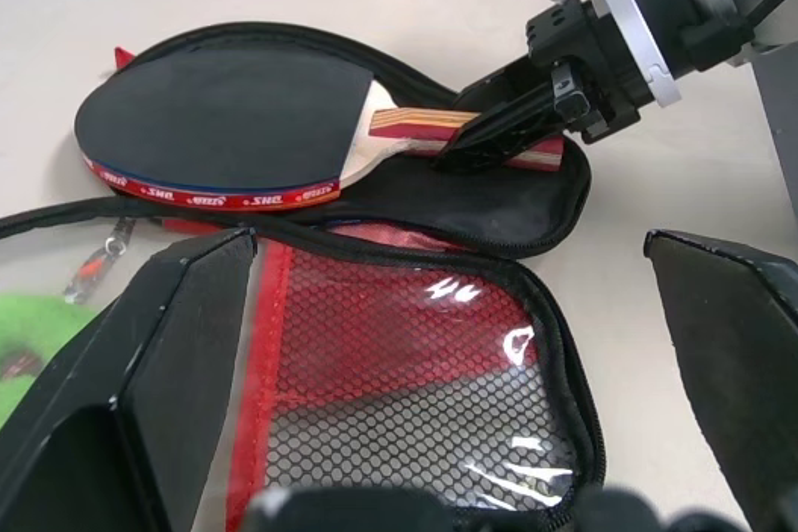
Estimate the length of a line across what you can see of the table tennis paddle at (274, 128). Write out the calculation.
Physical size ≈ 20.7 cm
Edges: (74, 128), (458, 128)
Size in the image = 458 - 74 = 384 px
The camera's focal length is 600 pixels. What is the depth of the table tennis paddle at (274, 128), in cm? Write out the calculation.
Depth = focal length * physical size / size in the image = 600 * 20.7 / 384 = 32.3 cm
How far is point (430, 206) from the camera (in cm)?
27.6
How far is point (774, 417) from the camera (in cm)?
6.9
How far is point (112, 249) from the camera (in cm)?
27.5
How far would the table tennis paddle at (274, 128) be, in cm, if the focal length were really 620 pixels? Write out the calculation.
Depth = focal length * physical size / size in the image = 620 * 20.7 / 384 = 33.4 cm
